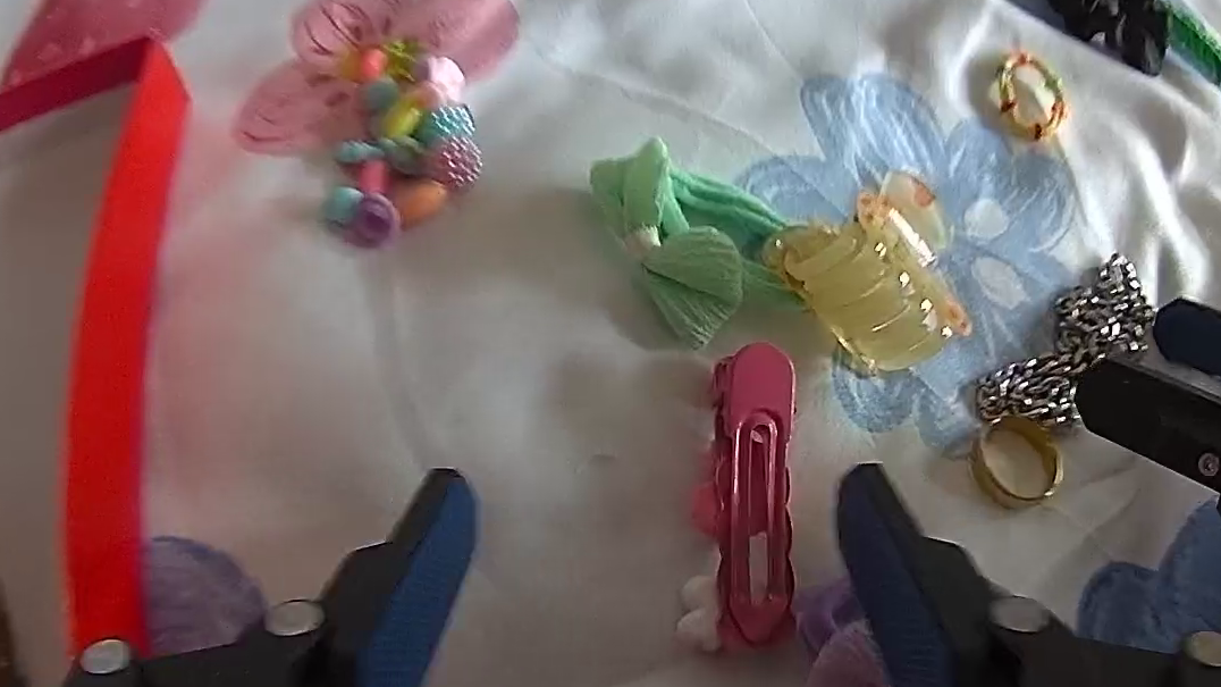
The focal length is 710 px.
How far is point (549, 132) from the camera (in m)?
0.170
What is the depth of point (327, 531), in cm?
12.0
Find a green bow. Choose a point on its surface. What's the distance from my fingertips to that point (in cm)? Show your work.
Where the fingertips would meet: pixel (657, 483), depth ~ 13.1 cm
Green bow: pixel (693, 232), depth ~ 14.3 cm
Forward = object depth - fingertip depth = 14.3 - 13.1 = 1.2 cm
Right of the fingertips ~ 0.7 cm
Down from the fingertips ~ -4.8 cm
Total distance = sqrt(forward**2 + right**2 + down**2) = sqrt(1.2**2 + 0.7**2 + (-4.8)**2) = 5.0 cm
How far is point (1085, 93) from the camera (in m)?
0.206
